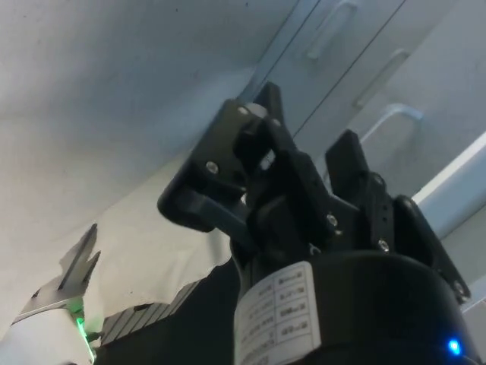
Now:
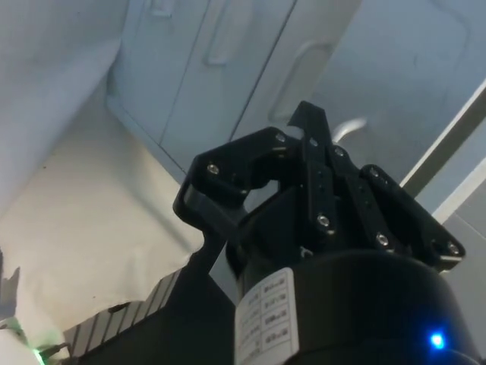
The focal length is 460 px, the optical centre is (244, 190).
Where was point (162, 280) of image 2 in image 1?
[184, 287]
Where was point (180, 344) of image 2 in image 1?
[184, 352]
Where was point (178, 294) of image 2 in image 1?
[189, 303]
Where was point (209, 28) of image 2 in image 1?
[356, 77]
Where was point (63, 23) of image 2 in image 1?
[226, 49]
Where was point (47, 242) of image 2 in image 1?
[126, 233]
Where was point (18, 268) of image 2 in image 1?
[99, 252]
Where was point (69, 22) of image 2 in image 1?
[230, 49]
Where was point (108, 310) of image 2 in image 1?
[134, 308]
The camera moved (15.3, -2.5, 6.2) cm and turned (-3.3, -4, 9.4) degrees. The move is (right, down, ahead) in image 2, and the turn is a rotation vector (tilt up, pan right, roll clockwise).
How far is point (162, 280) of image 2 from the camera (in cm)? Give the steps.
In image 1: (184, 287)
Lens distortion: small
Corrected for the turn = (184, 287) rotated by (3.3, 4, -9.4) degrees = (231, 265)
Parallax in x = 231 - 162 = 69 px
Pixels from centre = 231 - 244 = -13 px
Depth = (focal length · move right - pixels from centre · move ahead) / parallax = (460 · 15.3 - (-13) · 6.2) / 69 = (7038 - (-80.6)) / 69 = 7118.6 / 69 = 103.2 cm
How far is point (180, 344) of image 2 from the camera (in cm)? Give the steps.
In image 1: (184, 352)
Lens distortion: small
Corrected for the turn = (184, 352) rotated by (3.3, 4, -9.4) degrees = (242, 327)
Parallax in x = 242 - 180 = 62 px
Pixels from centre = 242 - 244 = -2 px
Depth = (focal length · move right - pixels from centre · move ahead) / parallax = (460 · 15.3 - (-2) · 6.2) / 62 = (7038 - (-12.4)) / 62 = 7050.4 / 62 = 113.7 cm
